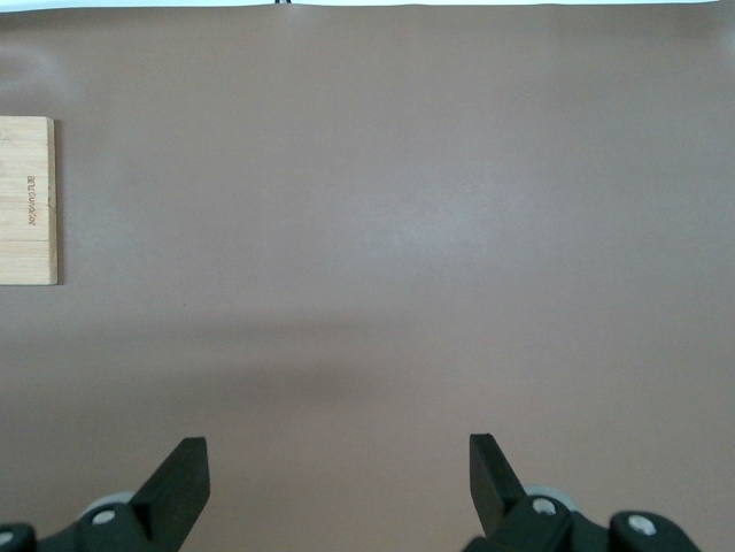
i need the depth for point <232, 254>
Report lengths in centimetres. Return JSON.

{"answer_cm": 64}

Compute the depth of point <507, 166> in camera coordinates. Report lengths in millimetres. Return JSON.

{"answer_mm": 635}

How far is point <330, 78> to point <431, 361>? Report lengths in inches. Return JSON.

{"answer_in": 17}

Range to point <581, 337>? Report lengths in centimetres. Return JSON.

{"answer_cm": 64}

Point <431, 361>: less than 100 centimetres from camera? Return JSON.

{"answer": true}

